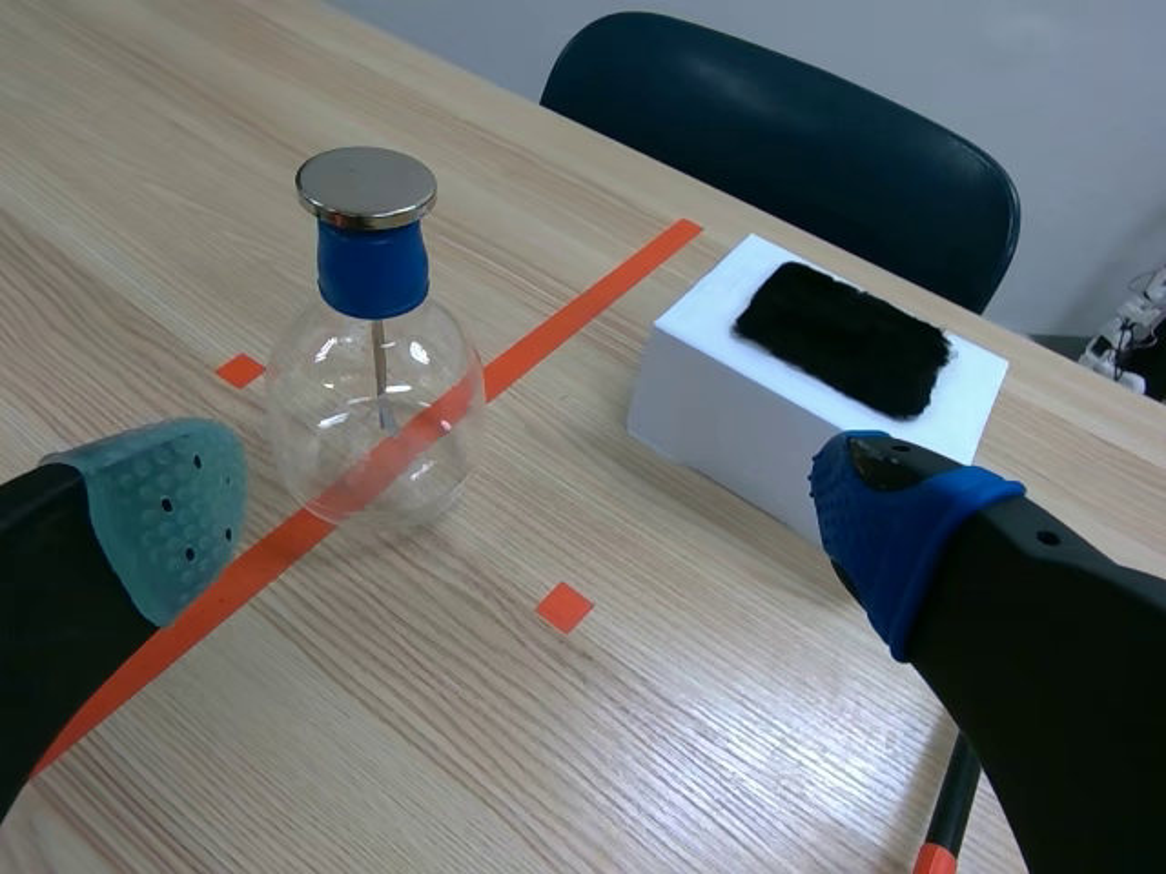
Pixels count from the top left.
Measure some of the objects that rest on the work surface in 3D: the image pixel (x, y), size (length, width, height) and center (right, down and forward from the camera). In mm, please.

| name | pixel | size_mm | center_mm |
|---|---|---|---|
| clear glass bottle | [374, 392] | [72, 72, 155] | [-83, -21, 287] |

